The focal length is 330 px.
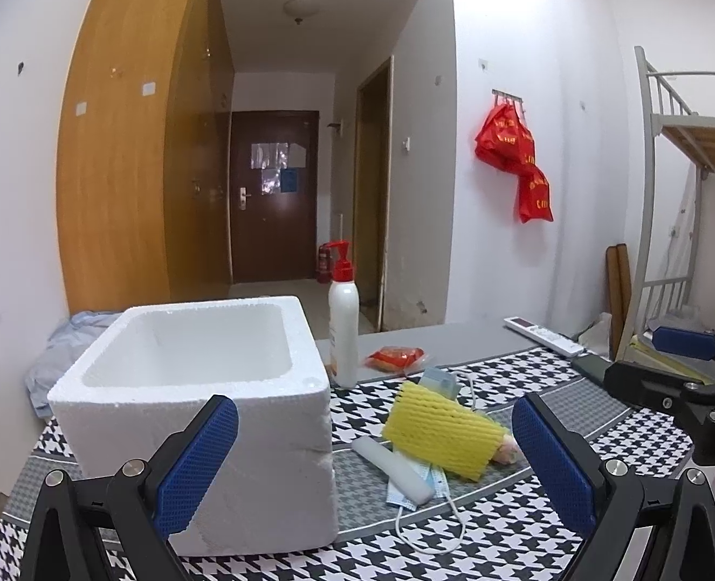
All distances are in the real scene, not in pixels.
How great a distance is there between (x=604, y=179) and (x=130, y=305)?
282.7 centimetres

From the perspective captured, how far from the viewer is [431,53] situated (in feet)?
4.733

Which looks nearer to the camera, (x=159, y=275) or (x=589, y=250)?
(x=159, y=275)

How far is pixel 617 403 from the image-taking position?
0.363 m

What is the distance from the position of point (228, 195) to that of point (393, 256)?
7.850ft

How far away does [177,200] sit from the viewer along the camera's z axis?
1.415 meters

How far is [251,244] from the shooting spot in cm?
376.9

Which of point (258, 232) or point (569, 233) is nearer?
point (569, 233)

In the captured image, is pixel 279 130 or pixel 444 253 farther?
pixel 279 130

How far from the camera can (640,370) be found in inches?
4.21

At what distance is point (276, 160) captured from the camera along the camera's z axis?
3.587 m

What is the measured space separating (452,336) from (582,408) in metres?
0.298

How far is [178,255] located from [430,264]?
1279 mm

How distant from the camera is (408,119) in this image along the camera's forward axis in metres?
1.785

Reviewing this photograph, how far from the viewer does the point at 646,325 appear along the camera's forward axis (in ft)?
3.863

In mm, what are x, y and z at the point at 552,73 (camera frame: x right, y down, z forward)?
(1106, -1279, 1373)

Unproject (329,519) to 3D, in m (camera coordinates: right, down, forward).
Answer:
(-0.022, 0.165, 0.198)
